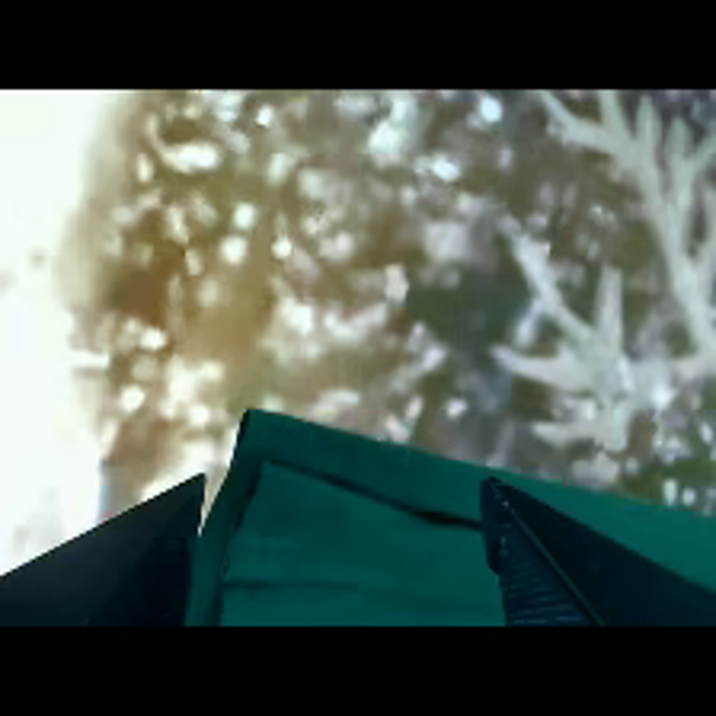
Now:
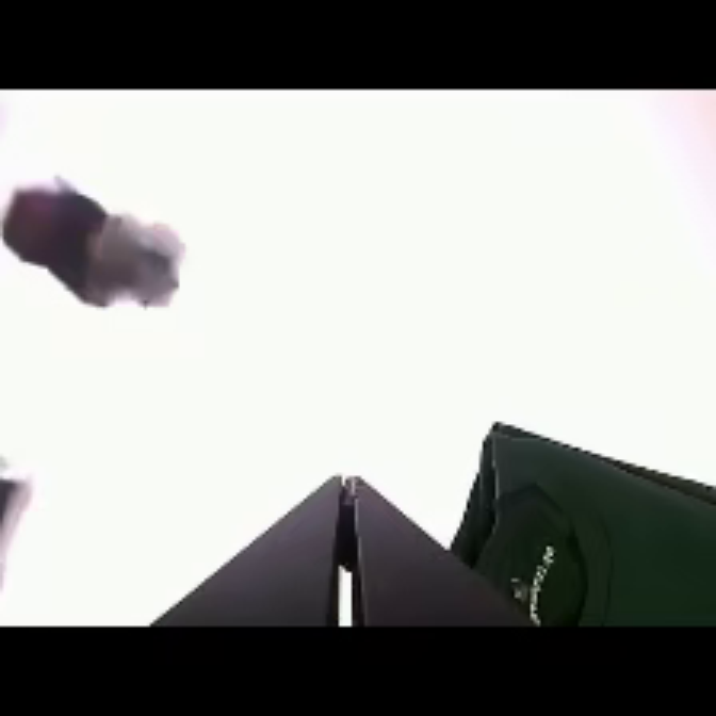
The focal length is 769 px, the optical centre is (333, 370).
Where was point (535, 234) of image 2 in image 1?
out of view
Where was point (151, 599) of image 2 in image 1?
out of view
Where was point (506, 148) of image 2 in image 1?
out of view
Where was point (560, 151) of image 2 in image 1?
out of view
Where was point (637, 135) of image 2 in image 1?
out of view
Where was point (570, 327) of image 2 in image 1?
out of view
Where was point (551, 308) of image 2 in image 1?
out of view
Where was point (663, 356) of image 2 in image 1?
out of view
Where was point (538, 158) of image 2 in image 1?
out of view
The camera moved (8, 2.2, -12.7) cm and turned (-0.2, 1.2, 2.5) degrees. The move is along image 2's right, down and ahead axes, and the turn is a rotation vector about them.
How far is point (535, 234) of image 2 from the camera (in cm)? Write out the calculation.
Same point in image 1: out of view, so can't triangulate
Estimated depth ~ 50.5 cm
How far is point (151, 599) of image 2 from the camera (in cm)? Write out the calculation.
Same point in image 1: out of view, so can't triangulate
Estimated depth ~ 43.9 cm
